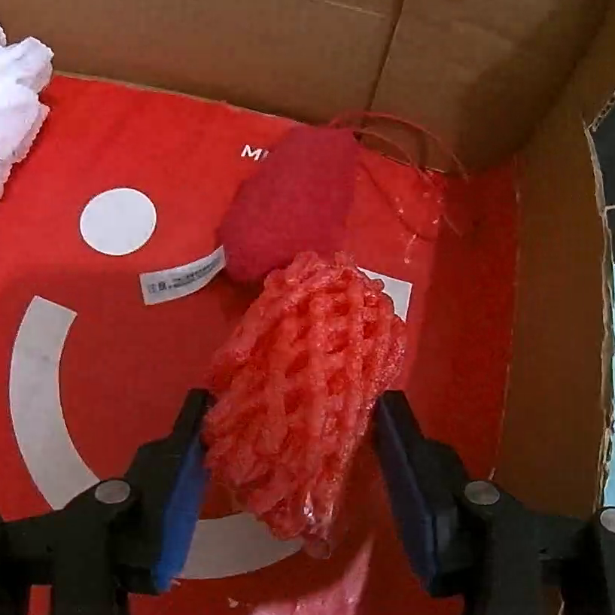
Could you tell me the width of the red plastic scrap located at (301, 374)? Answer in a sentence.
It measures about 0.038 meters.

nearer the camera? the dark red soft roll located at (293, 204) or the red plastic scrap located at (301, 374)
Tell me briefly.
Closer: the red plastic scrap

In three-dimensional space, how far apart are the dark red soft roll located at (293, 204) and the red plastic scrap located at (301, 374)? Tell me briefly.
Best guess: 0.076 meters.

